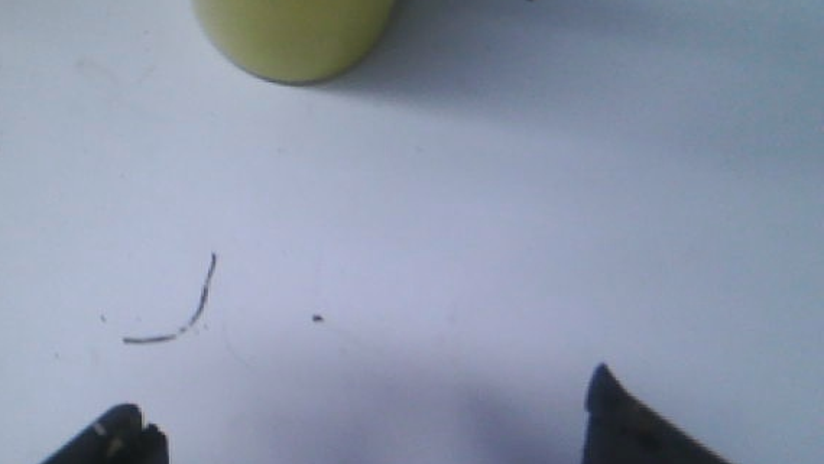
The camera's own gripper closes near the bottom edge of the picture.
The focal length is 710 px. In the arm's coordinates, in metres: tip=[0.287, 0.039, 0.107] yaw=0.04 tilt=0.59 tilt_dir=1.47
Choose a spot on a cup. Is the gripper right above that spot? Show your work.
Cup: at (292, 2)
Where the gripper would land: (342, 435)
Offset right in the picture ≈ -0.014 m
Offset up in the picture ≈ 0.106 m
Picture right, in the arm's axes = (cos(yaw), sin(yaw)) = (cos(0.04), sin(0.04)) = (0.999, 0.040)
Picture up, in the arm's axes = (-sin(yaw), cos(yaw)) = (-0.040, 0.999)
Move = offset right × picture right + offset up × picture up = -0.014 × (0.999, 0.040) + 0.106 × (-0.040, 0.999) = (-0.018, 0.105) m
Target = tip + move = (0.287, 0.039) + (-0.018, 0.105) = (0.269, 0.144) m
Distance to move = √((-0.018)² + 0.105²) = 0.107 m
Lined up (within 0.02 m)? 0.107 ≥ 0.02, so no
